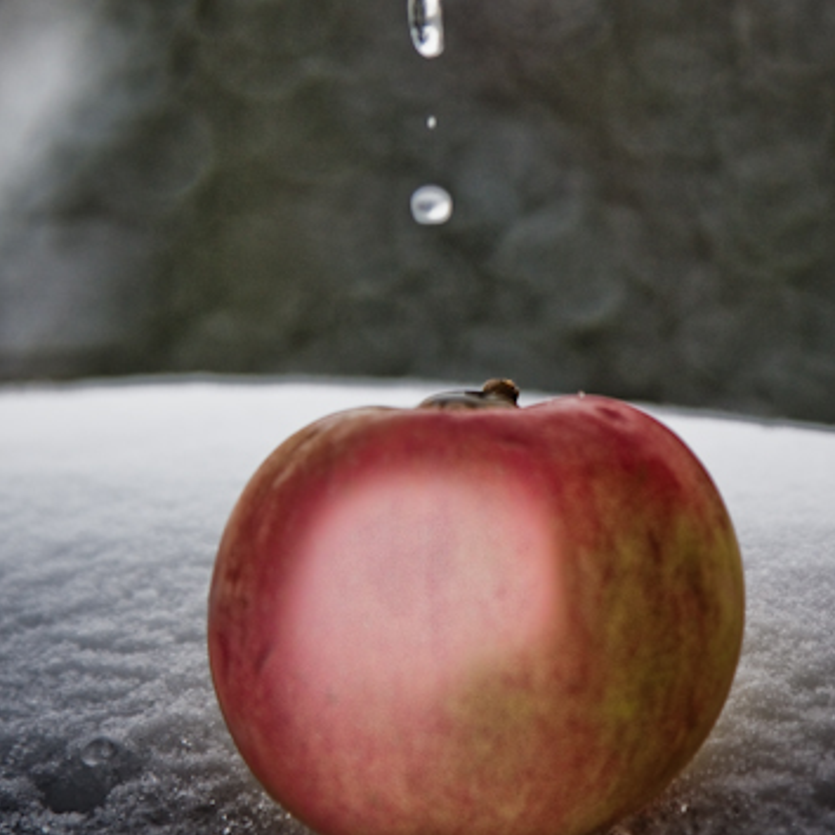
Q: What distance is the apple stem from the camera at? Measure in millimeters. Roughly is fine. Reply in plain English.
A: By my estimate, the apple stem is 214 mm from the camera.
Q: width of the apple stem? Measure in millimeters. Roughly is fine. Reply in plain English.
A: In reality, the apple stem is 3 mm wide.
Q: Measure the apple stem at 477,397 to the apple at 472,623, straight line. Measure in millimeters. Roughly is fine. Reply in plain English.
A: The direct distance between the apple stem at 477,397 and the apple at 472,623 works out to 40 mm.
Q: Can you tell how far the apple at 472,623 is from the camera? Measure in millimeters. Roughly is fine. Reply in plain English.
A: Measured from the camera, the apple at 472,623 is 185 mm away.
